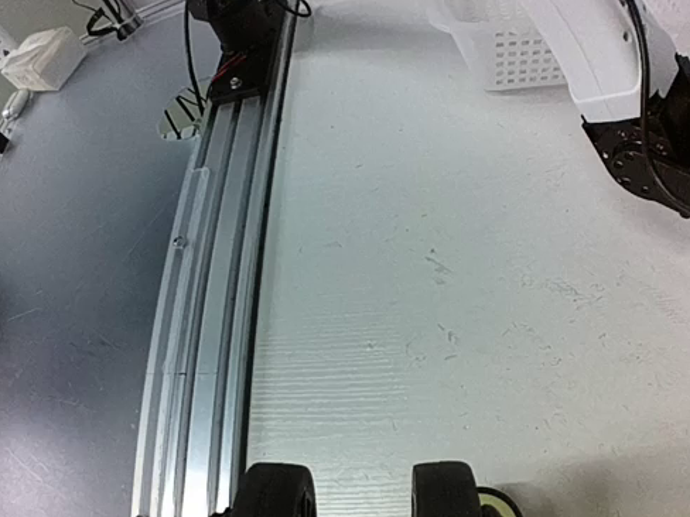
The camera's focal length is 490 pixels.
Which sits closer to the camera, the spot at (269, 479) or the spot at (338, 98), in this frame?
The nearer one is the spot at (269, 479).
So is the spot at (130, 52) further from the camera than 1 m, would you say? Return a boolean.
false
Compute the depth of the spot at (348, 311) in camera coordinates. Use meters.
Somewhere near 0.361 m.
